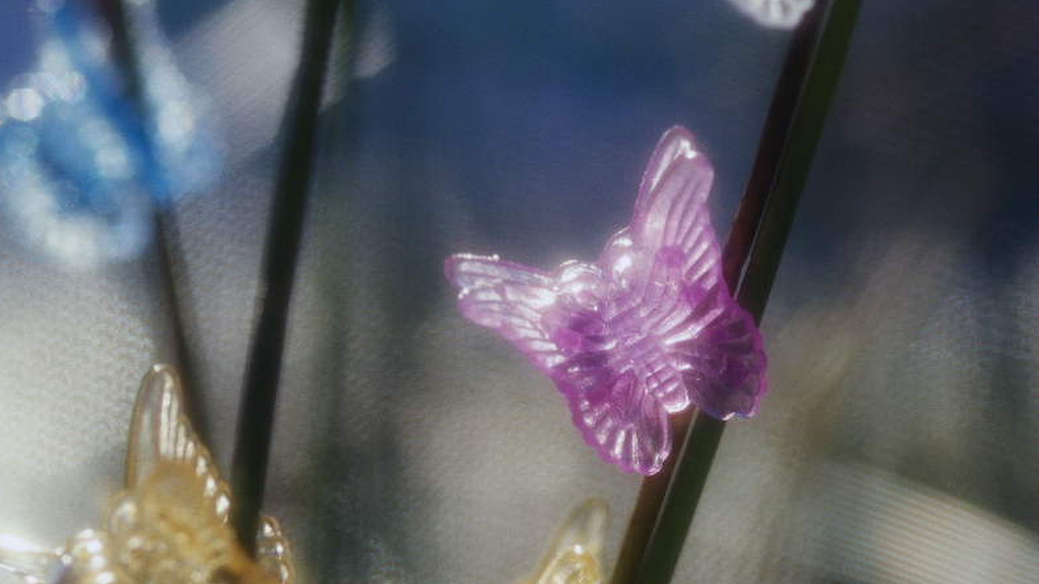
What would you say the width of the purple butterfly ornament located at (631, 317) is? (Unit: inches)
0.6 in

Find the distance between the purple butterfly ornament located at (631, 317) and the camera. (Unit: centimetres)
7.7 cm.

